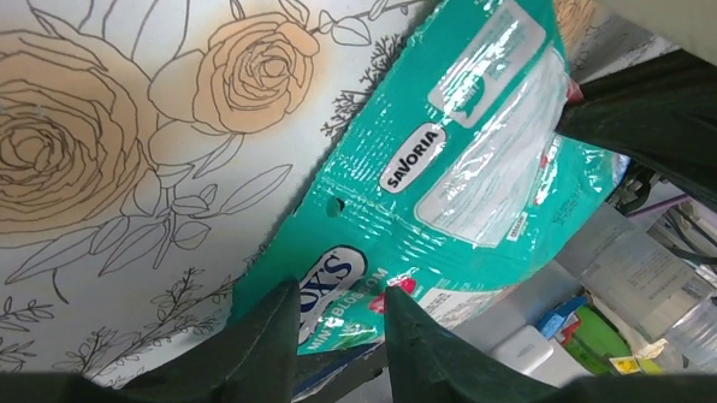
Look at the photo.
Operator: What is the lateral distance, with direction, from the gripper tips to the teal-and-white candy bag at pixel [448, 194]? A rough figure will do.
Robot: 3 centimetres to the right
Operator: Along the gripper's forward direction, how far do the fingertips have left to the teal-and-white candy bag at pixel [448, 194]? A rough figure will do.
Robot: 2 centimetres
